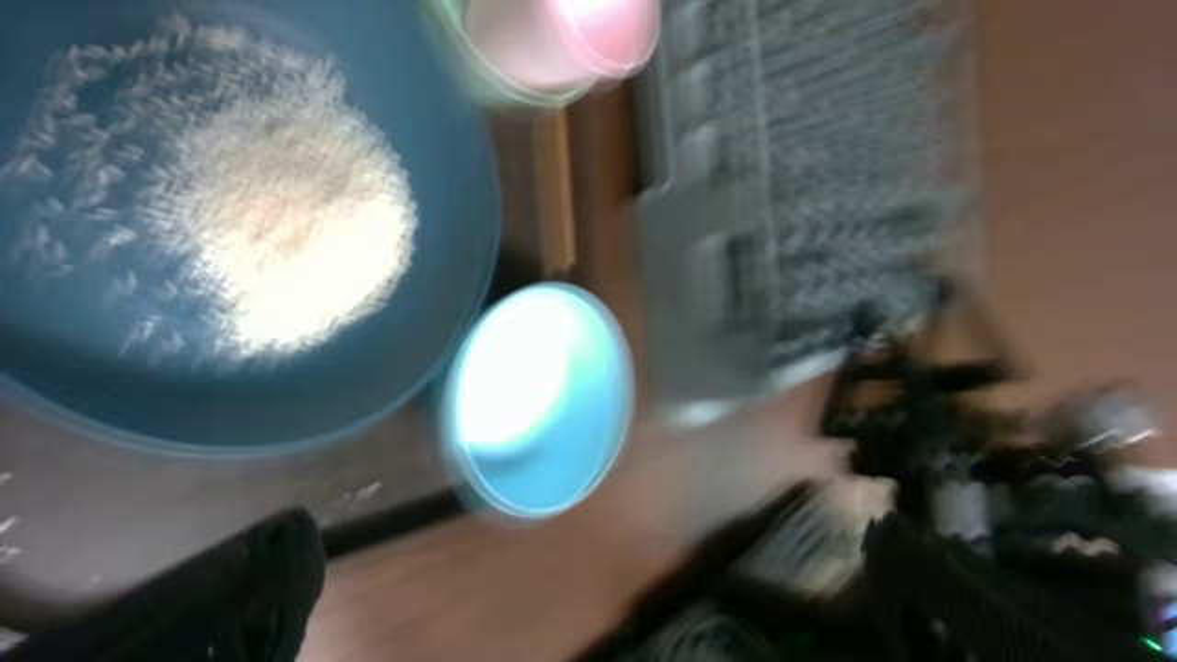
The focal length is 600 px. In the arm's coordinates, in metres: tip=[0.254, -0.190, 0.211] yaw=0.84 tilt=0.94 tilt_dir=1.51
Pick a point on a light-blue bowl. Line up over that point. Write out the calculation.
Light-blue bowl: at (537, 392)
Spot straight below the gripper: (219, 440)
Gap right in the picture ≈ 0.170 m
Gap up in the picture ≈ 0.015 m
Picture right, in the arm's axes = (cos(yaw), sin(yaw)) = (cos(0.84), sin(0.84)) = (0.667, 0.745)
Picture up, in the arm's axes = (-sin(yaw), cos(yaw)) = (-0.745, 0.667)
Move = gap right × picture right + gap up × picture up = 0.170 × (0.667, 0.745) + 0.015 × (-0.745, 0.667) = (0.102, 0.137) m
Goal = tip + move = (0.254, -0.190) + (0.102, 0.137) = (0.356, -0.053) m
Distance to move = √(0.102² + 0.137²) = 0.171 m
Already lined up (within 0.02 m)? 0.171 ≥ 0.02, so no
